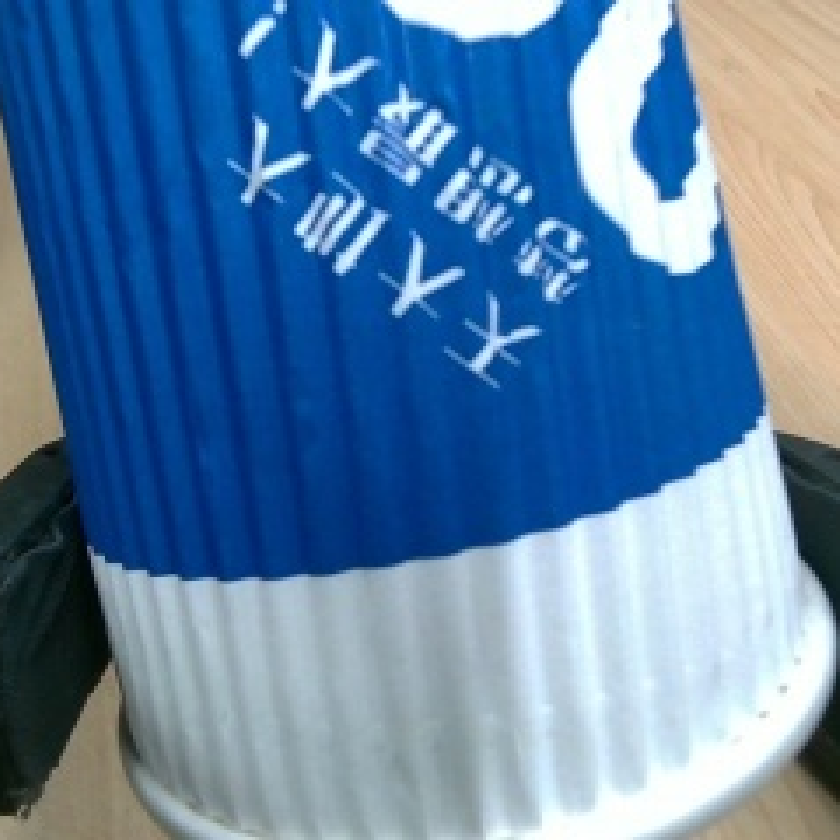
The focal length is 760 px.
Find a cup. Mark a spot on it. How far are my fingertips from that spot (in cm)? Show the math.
Where the fingertips would meet: pixel (426, 463), depth ≈ 11.2 cm
Cup: pixel (467, 614), depth ≈ 5.5 cm
Forward = object depth - fingertip depth = 5.5 - 11.2 = -5.7 cm
Right of the fingertips ≈ -0.2 cm
Down from the fingertips ≈ 0.7 cm
Distance = √(forward² + right² + down²) = √((-5.7)² + (-0.2)² + 0.7²) = 5.7 cm
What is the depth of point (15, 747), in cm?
6.8
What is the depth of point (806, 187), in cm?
29.1
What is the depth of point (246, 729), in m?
0.060
